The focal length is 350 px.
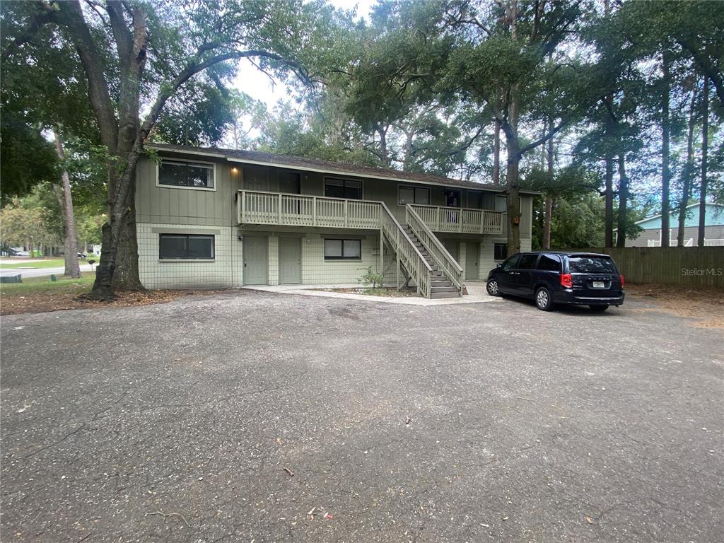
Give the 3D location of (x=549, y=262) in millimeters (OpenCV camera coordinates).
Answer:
(4990, -236, 9297)

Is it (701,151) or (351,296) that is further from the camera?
(701,151)

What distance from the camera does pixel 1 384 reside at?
378cm

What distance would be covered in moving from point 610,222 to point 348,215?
15354 mm

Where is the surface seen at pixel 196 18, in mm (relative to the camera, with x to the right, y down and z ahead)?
(-4941, -7554, 10383)

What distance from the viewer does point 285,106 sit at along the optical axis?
32.3 meters

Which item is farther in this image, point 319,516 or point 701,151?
point 701,151

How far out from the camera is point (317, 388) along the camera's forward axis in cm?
378

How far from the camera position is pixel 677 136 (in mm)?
16406

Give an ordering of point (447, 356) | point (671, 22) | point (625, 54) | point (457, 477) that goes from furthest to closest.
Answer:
1. point (625, 54)
2. point (671, 22)
3. point (447, 356)
4. point (457, 477)

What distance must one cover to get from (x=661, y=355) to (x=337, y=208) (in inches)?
457

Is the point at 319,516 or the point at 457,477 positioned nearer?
the point at 319,516

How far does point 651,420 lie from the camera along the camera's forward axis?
3.17 metres

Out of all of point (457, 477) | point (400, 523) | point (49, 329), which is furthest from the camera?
point (49, 329)

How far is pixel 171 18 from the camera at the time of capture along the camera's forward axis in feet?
36.4

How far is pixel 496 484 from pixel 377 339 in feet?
12.3

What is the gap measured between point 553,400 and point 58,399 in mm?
4970

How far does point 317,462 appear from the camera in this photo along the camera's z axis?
8.05ft

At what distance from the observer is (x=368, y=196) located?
16.6 meters

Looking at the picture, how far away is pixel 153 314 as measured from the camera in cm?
759

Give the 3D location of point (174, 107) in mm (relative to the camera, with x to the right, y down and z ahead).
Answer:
(-7661, -6680, 14219)

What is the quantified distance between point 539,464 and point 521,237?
1979 centimetres

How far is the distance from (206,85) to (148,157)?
13.7 ft
